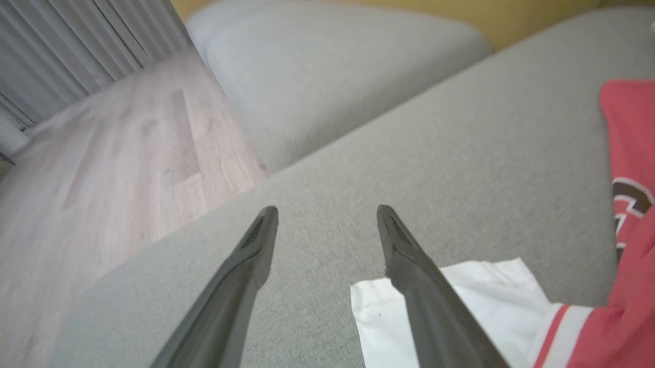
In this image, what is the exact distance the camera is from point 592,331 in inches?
4.78

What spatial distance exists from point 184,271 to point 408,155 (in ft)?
0.891

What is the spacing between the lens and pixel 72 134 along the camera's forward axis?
1844 millimetres

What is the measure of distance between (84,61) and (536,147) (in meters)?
3.704

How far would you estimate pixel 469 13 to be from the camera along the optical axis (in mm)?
581

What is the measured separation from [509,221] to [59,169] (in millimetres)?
2242

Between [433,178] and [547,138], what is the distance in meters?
0.118

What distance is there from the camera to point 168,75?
2171 mm

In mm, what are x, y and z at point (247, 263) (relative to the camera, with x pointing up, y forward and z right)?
(-21, 76, -24)

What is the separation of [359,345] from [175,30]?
11.554 ft

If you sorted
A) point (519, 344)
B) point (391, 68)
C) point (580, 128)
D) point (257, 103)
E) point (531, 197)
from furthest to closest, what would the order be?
1. point (257, 103)
2. point (391, 68)
3. point (580, 128)
4. point (531, 197)
5. point (519, 344)

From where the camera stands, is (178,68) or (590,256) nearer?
(590,256)

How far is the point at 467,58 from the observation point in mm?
514

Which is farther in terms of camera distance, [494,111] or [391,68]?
[391,68]

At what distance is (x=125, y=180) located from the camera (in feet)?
3.805

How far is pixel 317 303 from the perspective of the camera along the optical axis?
19.6 cm

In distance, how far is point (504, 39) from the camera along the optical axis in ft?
1.804

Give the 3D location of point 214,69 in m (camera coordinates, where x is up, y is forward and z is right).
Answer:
(0.499, 0.977, -0.448)

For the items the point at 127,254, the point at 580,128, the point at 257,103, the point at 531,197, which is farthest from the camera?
the point at 127,254

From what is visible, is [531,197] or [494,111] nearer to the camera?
[531,197]

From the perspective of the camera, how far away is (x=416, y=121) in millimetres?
316

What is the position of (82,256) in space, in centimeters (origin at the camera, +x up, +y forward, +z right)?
(-23.3, 89.2, -91.9)

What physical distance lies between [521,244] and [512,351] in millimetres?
77
